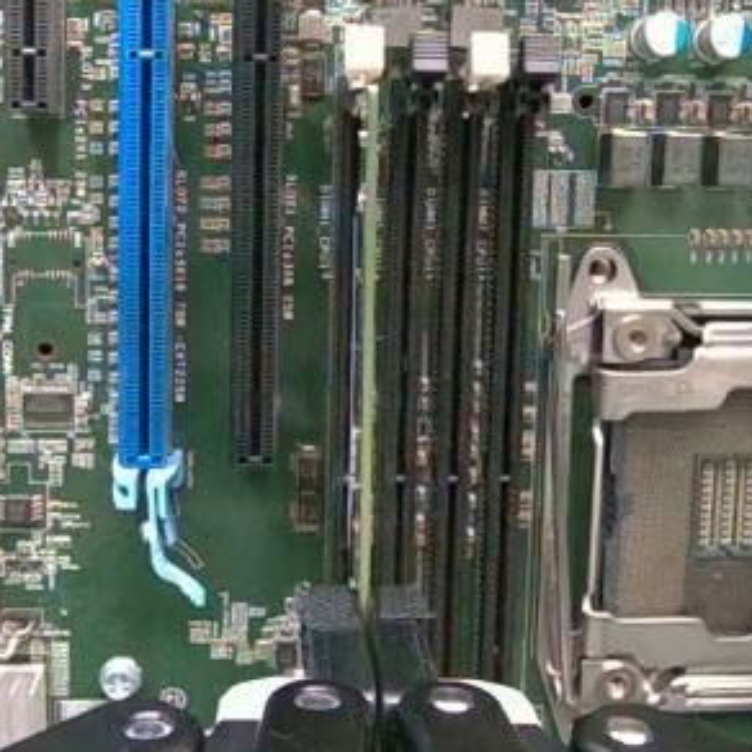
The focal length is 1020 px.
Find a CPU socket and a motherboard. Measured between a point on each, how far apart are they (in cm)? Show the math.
CPU socket: pixel (730, 482), depth: about 20.2 cm
Motherboard: pixel (117, 199), depth: about 19.3 cm
Difference in the image plane: about 13.3 cm
Depth difference = 20.2 - 19.3 = 0.9 cm
Straight-line distance = sqrt(difference in the image plane^2 + depth difference^2) = sqrt(13.3^2 + 0.9^2) = 13.3 cm
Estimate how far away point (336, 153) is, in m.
0.194
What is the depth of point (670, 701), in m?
0.203
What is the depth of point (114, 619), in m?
0.200
